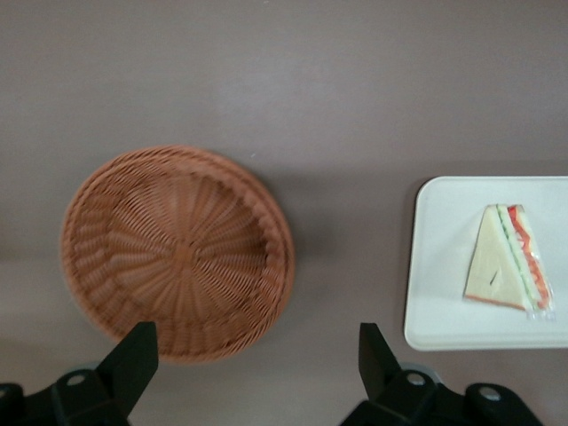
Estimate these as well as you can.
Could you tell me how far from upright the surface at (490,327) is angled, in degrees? 89°
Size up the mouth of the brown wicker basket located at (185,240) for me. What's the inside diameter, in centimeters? 27.2 cm
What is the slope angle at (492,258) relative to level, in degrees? 2°
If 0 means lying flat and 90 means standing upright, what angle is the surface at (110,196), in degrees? 57°
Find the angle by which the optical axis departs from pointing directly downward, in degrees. 13°
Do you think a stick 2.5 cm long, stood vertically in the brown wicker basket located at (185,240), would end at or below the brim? yes
